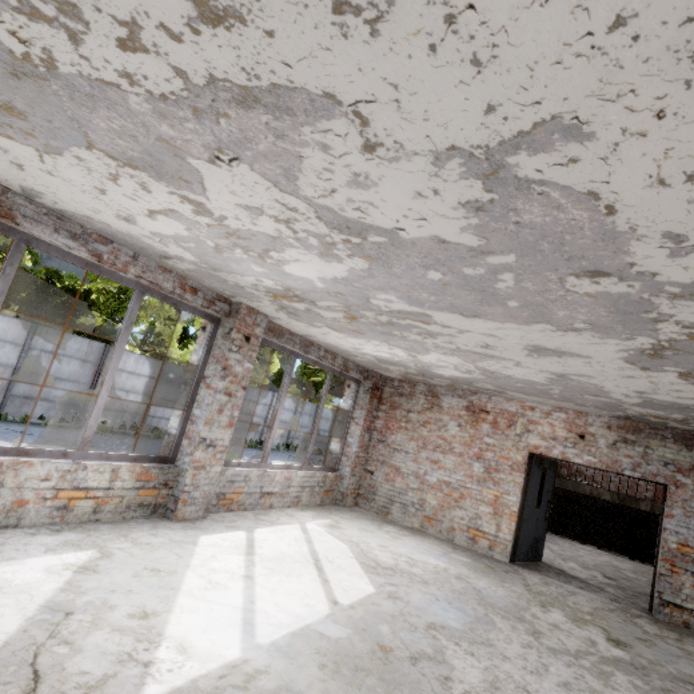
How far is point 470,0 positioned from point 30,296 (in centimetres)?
2446

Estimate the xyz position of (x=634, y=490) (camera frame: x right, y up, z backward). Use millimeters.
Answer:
(10276, -5105, -14534)

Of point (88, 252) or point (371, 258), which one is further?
point (88, 252)

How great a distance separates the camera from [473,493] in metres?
8.86

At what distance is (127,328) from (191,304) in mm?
921

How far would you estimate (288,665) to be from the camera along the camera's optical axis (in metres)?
3.29

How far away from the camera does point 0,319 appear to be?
1680cm

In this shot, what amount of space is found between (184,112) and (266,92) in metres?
0.58

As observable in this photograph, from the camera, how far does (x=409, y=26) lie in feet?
4.67

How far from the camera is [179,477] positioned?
613 cm

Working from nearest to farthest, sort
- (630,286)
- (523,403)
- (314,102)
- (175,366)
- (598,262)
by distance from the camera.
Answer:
1. (314,102)
2. (598,262)
3. (630,286)
4. (523,403)
5. (175,366)

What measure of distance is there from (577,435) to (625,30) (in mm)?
8330

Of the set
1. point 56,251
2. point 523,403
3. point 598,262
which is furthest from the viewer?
point 523,403

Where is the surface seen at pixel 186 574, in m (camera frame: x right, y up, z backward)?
(-1.62, -2.32, -4.45)

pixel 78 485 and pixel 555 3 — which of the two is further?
pixel 78 485

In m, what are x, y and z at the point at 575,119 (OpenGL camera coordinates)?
(0.88, 0.87, -1.58)

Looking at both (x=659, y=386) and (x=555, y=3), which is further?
(x=659, y=386)

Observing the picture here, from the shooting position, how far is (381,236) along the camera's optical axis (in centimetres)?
304

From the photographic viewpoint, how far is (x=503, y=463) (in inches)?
343

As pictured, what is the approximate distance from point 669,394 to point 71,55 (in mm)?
6468

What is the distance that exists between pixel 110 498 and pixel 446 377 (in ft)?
19.1

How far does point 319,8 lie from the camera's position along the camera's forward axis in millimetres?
1464

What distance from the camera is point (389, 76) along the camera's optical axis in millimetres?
1652
